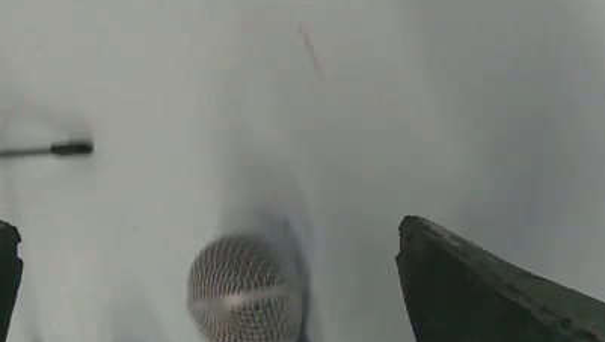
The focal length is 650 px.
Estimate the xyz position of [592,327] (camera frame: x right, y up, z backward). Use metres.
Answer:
(0.037, -0.020, -0.090)

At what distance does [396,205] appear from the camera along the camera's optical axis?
280 millimetres

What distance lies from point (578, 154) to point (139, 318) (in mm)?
229

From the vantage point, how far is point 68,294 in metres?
0.378

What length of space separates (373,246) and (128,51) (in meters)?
0.186

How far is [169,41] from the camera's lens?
0.353 m

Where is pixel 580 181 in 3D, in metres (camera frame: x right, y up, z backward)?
(0.098, -0.004, -0.247)

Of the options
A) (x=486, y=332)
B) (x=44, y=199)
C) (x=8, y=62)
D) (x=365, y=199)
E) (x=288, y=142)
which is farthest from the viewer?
(x=8, y=62)

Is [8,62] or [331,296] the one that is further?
[8,62]

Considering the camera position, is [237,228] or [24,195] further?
[24,195]

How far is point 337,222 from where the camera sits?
0.293 m

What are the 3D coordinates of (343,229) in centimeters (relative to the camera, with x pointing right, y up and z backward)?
(1.7, -2.6, -29.1)

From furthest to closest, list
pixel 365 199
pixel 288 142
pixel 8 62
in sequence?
pixel 8 62, pixel 288 142, pixel 365 199

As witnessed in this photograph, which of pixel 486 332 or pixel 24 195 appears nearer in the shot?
pixel 486 332

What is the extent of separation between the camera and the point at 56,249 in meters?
0.387

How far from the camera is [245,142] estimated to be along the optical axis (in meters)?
0.322

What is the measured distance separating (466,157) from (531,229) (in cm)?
3.6

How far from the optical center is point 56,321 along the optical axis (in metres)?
0.381

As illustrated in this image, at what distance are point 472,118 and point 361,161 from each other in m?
0.050

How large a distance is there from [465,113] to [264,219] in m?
0.104

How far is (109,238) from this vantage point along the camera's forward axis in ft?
1.195

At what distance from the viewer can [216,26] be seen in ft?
1.106
